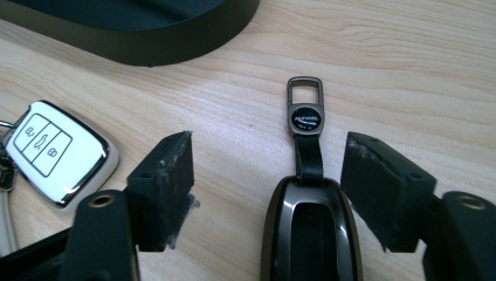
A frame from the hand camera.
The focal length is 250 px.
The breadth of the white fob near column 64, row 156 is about 4 cm.
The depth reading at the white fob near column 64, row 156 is 13 cm.
